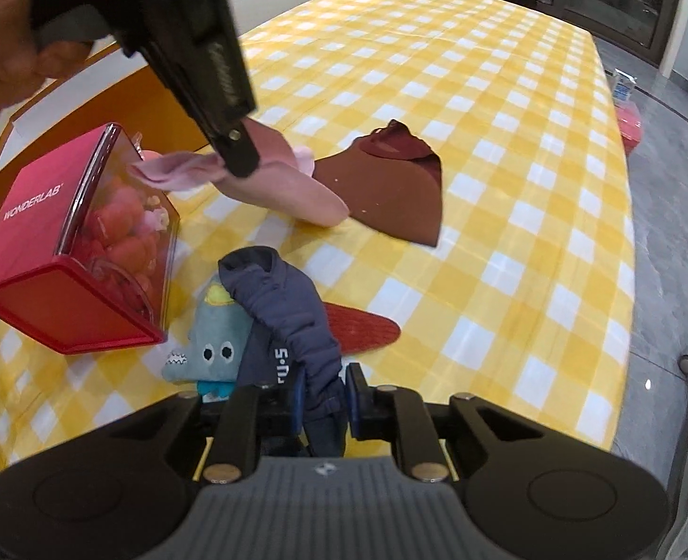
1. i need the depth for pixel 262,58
44.3cm
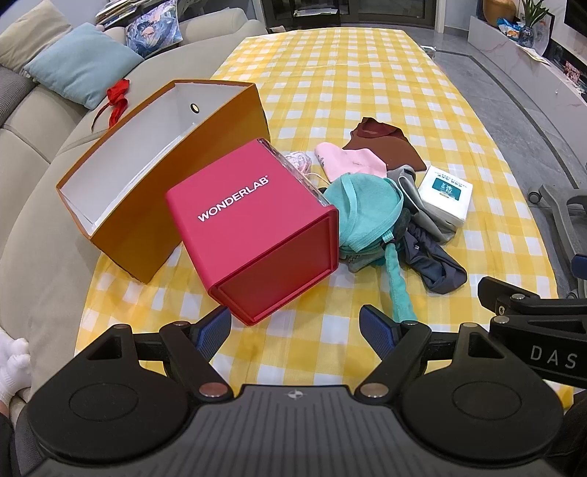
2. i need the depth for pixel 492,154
36.7cm
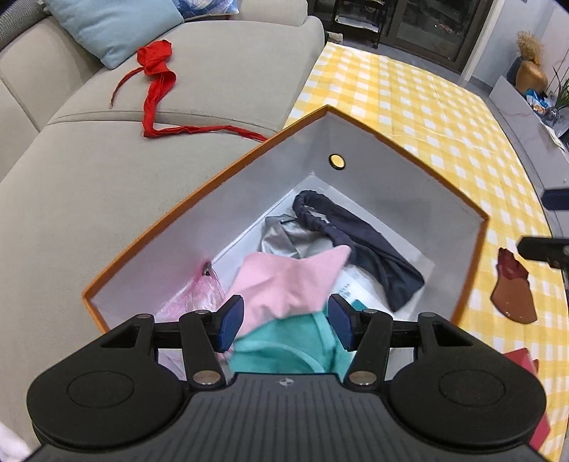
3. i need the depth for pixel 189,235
21.3cm
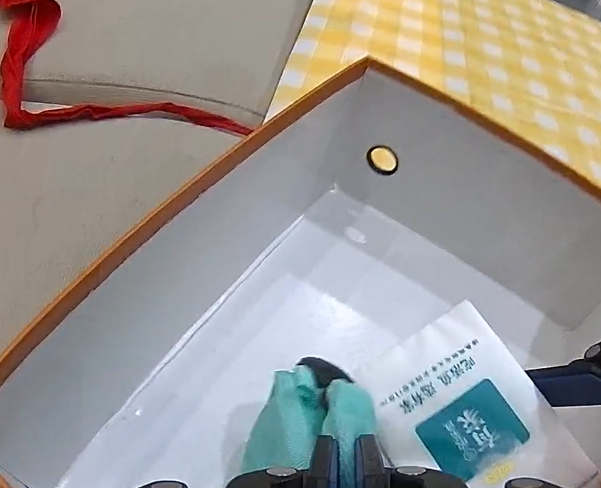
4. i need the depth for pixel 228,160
23.5cm
